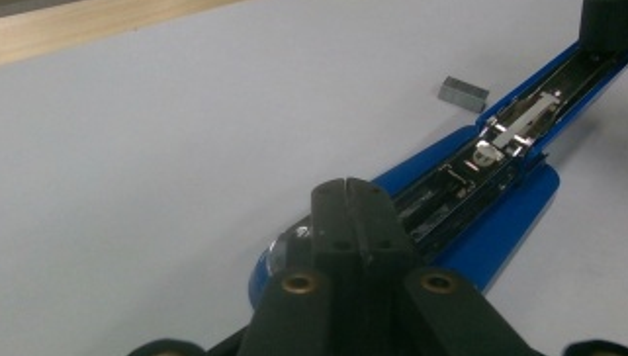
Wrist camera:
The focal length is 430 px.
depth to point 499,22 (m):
0.31
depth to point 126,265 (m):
0.14
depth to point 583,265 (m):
0.16
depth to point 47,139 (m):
0.17
